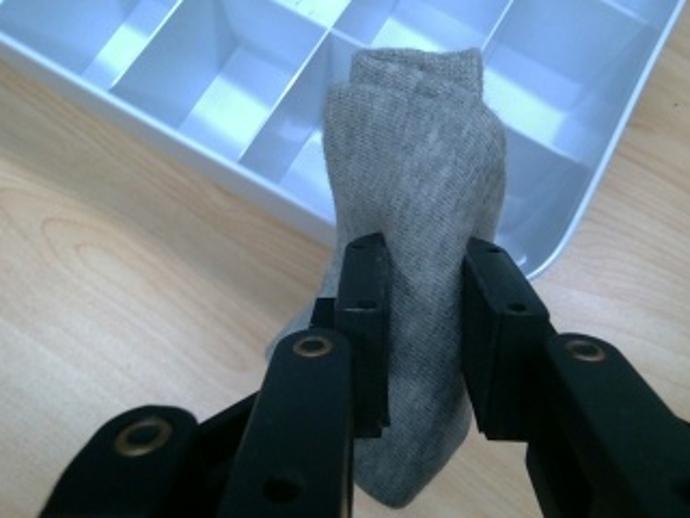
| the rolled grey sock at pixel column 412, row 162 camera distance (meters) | 0.086 |
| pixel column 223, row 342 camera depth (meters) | 0.231 |
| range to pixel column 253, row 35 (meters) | 0.243 |
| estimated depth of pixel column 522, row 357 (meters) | 0.071 |
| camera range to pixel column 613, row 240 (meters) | 0.237 |
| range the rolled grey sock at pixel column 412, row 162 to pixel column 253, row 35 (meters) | 0.193 |
